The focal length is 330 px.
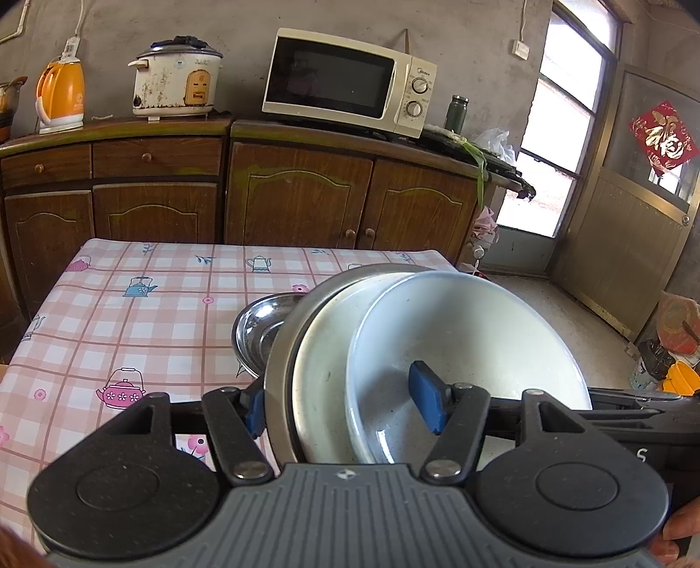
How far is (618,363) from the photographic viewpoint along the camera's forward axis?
135.7 centimetres

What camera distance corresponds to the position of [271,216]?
793 mm

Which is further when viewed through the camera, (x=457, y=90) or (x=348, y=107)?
(x=457, y=90)

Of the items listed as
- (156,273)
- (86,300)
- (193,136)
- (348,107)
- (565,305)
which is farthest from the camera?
(565,305)

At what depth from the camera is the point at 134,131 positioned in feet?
1.877

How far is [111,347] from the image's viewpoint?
353 mm

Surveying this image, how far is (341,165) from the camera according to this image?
76.4 cm

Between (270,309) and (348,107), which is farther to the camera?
(348,107)

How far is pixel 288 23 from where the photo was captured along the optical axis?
2.755 feet

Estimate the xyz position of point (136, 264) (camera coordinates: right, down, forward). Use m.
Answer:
(-0.396, -0.062, 0.515)

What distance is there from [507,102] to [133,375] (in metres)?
1.663

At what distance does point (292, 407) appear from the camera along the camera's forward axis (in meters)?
0.095

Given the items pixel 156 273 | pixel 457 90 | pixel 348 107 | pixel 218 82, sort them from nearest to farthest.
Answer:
1. pixel 156 273
2. pixel 348 107
3. pixel 218 82
4. pixel 457 90

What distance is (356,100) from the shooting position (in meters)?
0.738

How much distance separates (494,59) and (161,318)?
157.1 centimetres

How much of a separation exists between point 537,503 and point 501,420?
48mm

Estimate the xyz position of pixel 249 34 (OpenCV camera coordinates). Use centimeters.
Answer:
(-34.9, -93.0, 82.7)

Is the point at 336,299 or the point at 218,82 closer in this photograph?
the point at 336,299

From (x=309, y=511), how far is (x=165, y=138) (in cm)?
81.3

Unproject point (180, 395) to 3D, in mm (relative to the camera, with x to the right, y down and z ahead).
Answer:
(-196, 113, 334)

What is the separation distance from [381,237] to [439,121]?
0.694 m

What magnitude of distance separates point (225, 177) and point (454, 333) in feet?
2.436

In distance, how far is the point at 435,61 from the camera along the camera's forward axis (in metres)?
1.032
